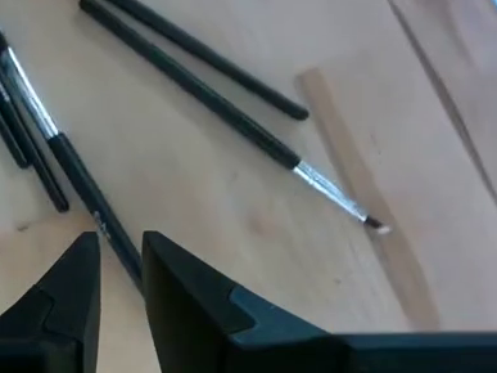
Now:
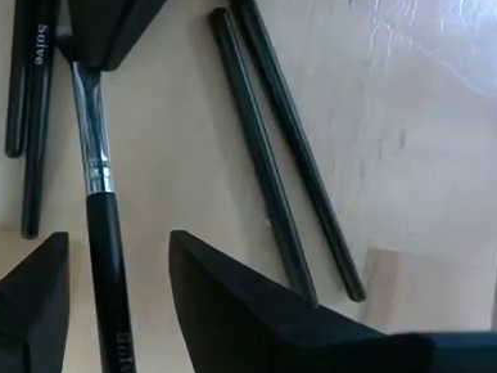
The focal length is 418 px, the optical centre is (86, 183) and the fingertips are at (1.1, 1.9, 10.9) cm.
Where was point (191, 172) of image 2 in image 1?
[141, 115]
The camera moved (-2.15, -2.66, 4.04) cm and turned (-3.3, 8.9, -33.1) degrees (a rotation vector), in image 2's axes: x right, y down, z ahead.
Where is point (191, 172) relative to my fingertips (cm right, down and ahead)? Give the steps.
In image 1: (141, 115)
Lens distortion: small
Corrected for the turn = (141, 115) rotated by (3.3, -8.9, 33.1) degrees = (114, 115)
Shift in x = 114 − 191 = -77 px
Pixels from centre = 114 − 86 = 28 px
Depth = (focal length × move right − pixels from centre × move ahead) / shift = (418 × (-2.15) − 28 × 4.04) / (-77) = (-898.7 − 113.12) / (-77) = -1011.82 / (-77) = 13.1 cm
Right of the camera = (x − centre x) × depth / focal length = (191 − 86) × 13.1 / 418 = 3.3 cm
Down from the camera = (y − centre y) × depth / focal length = (172 − 183) × 13.1 / 418 = -0.3 cm
From the fingertips = (right, down, depth) − fingertips = (3.3, -0.3, 13.1) − (1.1, 1.9, 10.9) = (2.2, -2.2, 2.2) cm
Between the fingers? no
